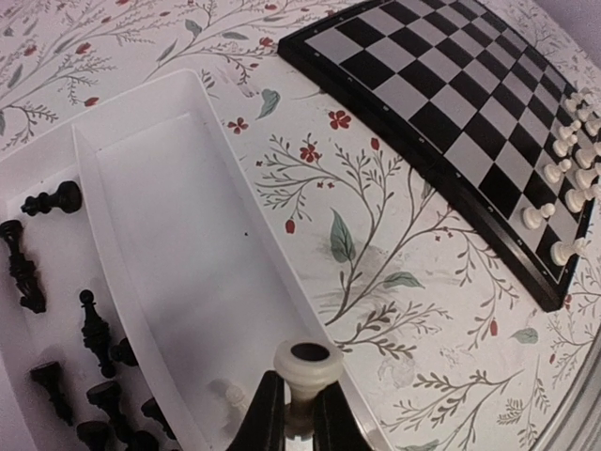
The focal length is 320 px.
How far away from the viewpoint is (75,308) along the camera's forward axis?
0.146 meters

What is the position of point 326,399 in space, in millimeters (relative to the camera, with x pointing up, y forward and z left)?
(-44, 71, -7)

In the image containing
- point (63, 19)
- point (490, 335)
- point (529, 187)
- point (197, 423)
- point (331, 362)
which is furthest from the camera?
point (63, 19)

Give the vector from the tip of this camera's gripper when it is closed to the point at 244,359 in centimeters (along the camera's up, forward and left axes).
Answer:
(-1.9, 5.9, 2.8)

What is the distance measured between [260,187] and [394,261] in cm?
9.0

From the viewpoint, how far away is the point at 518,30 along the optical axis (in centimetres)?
31.0

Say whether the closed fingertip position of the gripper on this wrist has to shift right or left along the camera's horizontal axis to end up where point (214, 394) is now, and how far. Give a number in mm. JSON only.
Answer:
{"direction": "left", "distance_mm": 43}

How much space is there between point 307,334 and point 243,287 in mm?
42

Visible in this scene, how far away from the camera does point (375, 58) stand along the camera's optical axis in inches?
8.44

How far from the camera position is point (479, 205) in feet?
0.605

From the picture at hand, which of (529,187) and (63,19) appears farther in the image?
(63,19)

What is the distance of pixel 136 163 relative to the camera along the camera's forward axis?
0.181 meters

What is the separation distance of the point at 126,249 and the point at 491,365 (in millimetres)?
235

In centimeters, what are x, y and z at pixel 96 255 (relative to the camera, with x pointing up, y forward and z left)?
(-2.0, 15.8, 11.5)

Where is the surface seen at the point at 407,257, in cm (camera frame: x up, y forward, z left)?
(-2.2, 18.3, -6.5)

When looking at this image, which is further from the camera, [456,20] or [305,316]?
[456,20]

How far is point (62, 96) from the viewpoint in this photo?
0.633 ft

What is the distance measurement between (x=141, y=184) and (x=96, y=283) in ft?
0.210

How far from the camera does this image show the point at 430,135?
19.6 cm

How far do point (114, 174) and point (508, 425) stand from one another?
30.7cm

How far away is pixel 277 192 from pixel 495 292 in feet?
0.519

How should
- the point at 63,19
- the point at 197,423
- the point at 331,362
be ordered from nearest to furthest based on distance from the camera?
1. the point at 331,362
2. the point at 197,423
3. the point at 63,19

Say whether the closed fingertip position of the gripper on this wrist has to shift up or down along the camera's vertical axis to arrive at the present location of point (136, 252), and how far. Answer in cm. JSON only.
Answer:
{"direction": "up", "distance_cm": 3.4}

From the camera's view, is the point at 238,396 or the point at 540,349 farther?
the point at 540,349

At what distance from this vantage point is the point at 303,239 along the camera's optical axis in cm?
18.0

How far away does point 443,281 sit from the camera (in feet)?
0.595

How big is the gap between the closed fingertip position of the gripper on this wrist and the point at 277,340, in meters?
0.066
